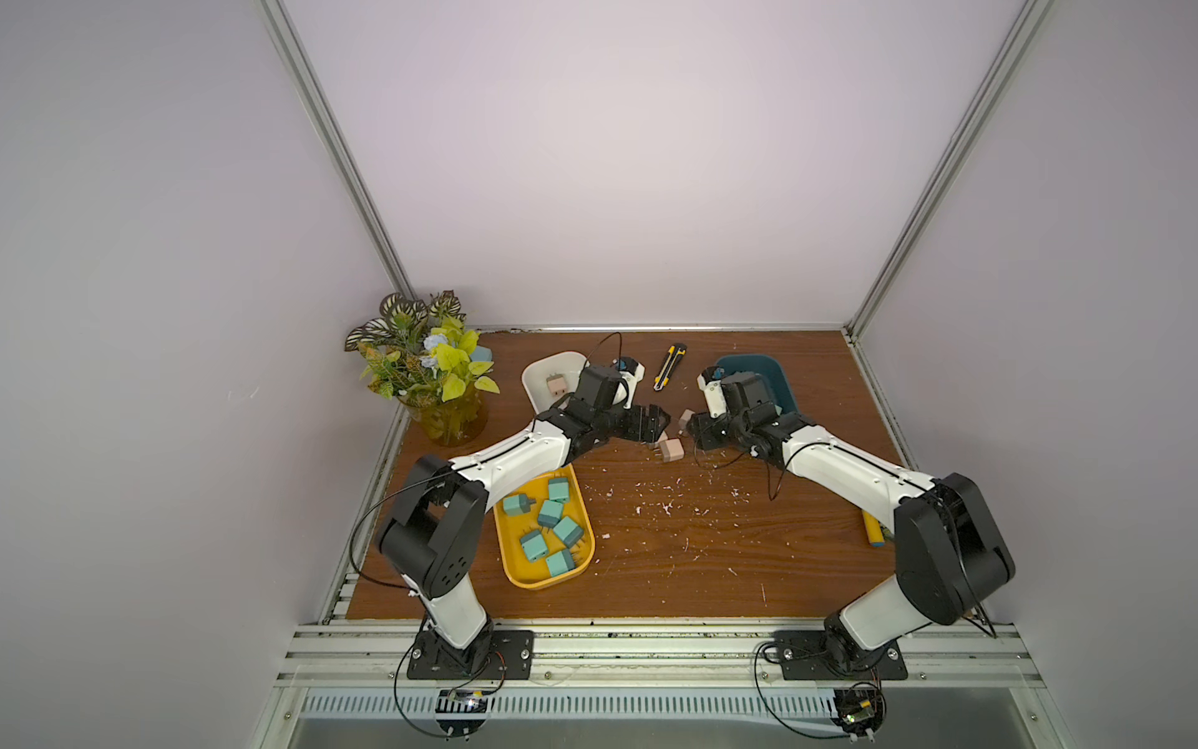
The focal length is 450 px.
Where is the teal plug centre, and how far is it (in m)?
(550, 512), 0.887 m
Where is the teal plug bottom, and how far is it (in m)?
(568, 532), 0.853 m
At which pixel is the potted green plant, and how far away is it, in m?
(425, 355), 0.848 m
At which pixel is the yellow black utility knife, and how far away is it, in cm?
(675, 352), 116.1 cm
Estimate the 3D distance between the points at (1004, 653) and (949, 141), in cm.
92.7
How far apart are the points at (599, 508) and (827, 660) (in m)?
0.459
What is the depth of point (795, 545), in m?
0.867
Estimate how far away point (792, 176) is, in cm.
100.8
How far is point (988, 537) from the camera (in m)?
0.458
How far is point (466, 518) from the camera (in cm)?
46.3
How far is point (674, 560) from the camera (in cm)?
85.0
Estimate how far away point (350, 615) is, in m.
0.802
